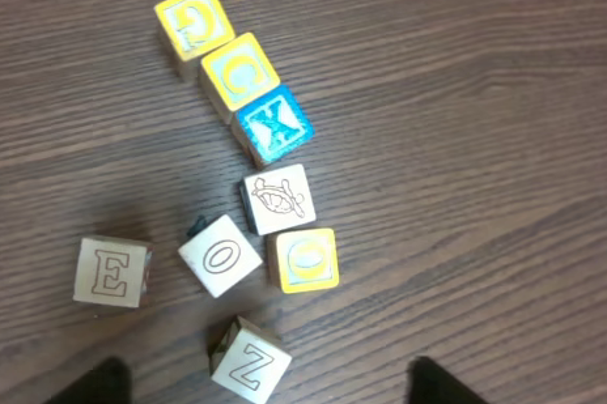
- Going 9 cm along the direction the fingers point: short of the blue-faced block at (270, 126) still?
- yep
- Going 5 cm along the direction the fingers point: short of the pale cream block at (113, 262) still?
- yep
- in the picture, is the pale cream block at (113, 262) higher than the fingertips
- yep
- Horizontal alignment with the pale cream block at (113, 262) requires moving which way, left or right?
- left
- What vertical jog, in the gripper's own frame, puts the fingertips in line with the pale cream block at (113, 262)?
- 2.8 cm down
